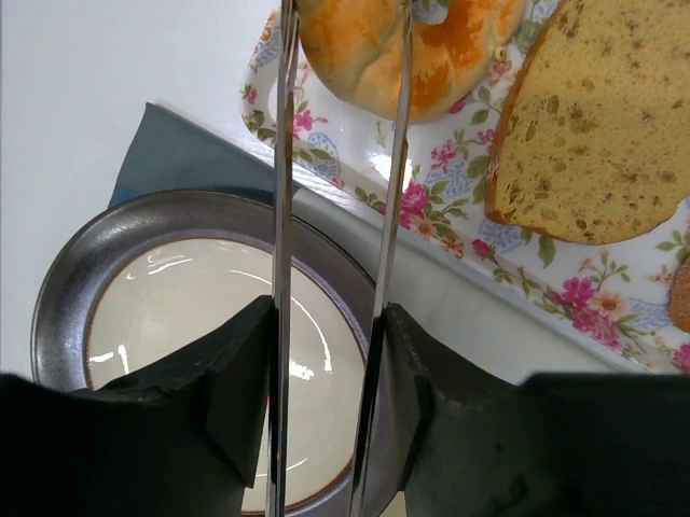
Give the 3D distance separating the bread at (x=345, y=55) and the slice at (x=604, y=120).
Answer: The distance is about 0.109 m.
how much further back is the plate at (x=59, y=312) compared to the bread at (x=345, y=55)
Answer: by 0.068 m
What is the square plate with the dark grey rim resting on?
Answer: That plate is round, not square; it rests partly on a napkin.
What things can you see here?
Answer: A floral tray, baked goods, a round plate, a napkin and metal tongs
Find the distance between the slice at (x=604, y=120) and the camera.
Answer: Depth: 0.172 m.
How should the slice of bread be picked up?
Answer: Grip it gently by its edges so it doesn't crumble.
